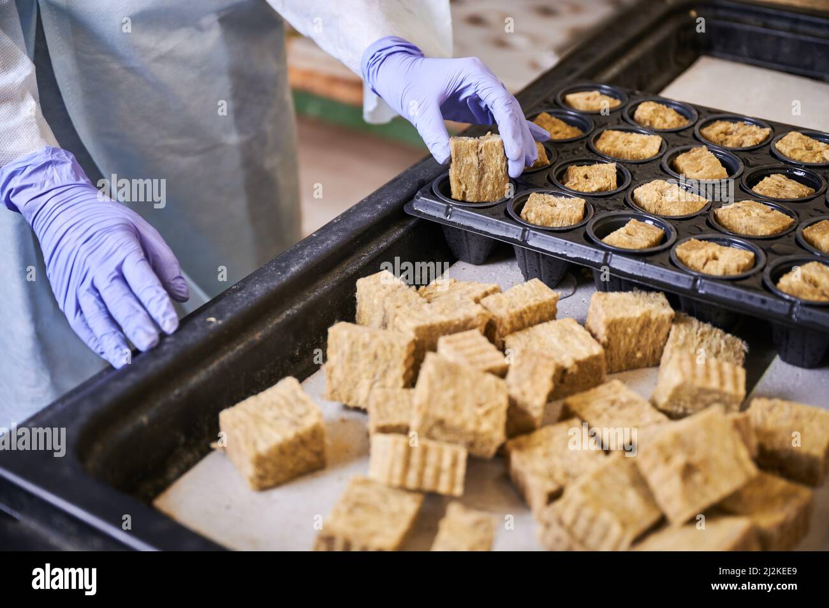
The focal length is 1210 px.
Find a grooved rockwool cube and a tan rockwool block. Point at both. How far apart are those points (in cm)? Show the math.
Grooved rockwool cube: at (695, 464), depth ≈ 56.3 cm
Tan rockwool block: at (599, 511), depth ≈ 56.4 cm
Gap across the image ≈ 4.9 cm
Depth gap = 56.4 - 56.3 = 0.1 cm
Straight-line distance = √(gap across the image² + depth gap²) = √(4.9² + 0.1²) = 4.9 cm
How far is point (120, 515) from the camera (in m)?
0.554
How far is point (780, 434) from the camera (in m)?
0.604
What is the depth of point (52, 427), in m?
0.584
